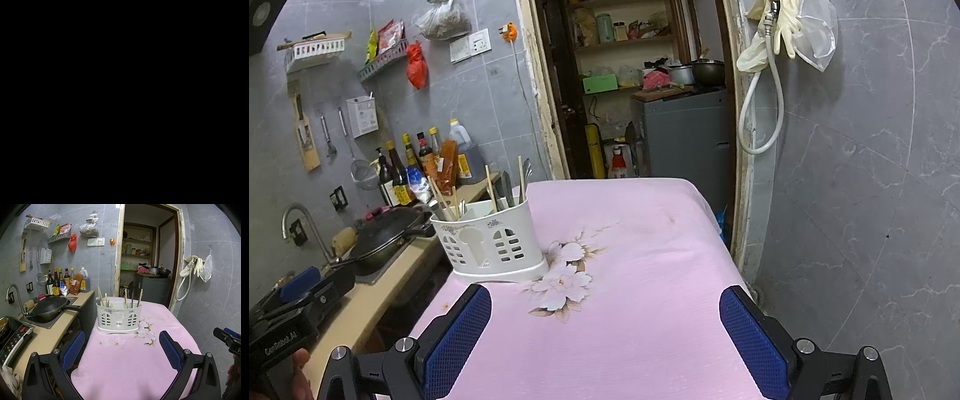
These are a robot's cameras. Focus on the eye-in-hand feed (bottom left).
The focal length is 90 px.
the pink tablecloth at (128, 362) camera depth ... 26.1 centimeters
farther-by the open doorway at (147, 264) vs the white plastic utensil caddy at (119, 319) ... 162.0 centimeters
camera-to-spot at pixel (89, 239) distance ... 70.1 centimeters
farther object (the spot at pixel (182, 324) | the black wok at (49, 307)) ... the spot at pixel (182, 324)
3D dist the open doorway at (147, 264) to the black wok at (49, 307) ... 211.7 centimeters
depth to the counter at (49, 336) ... 31.1 centimeters
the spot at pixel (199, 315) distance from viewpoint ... 67.6 centimeters
